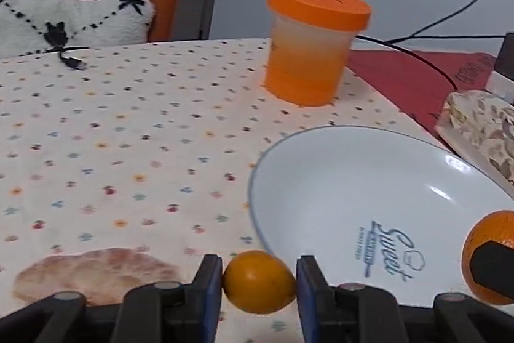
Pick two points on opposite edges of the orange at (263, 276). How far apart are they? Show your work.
True size ~ 2.0 cm
Edges: (244, 310), (274, 257)
Apparent size = sqrt((274 - 244)**2 + (310 - 257)**2) = 61 px
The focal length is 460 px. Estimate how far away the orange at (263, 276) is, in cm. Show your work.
Depth = focal length * true size / apparent size = 460 * 2.0 / 61 = 15.1 cm
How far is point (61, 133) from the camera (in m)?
0.334
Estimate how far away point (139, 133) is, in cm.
35.5
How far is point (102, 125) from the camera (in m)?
0.354
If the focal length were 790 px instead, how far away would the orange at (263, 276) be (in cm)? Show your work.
Depth = focal length * true size / apparent size = 790 * 2.0 / 61 = 25.9 cm
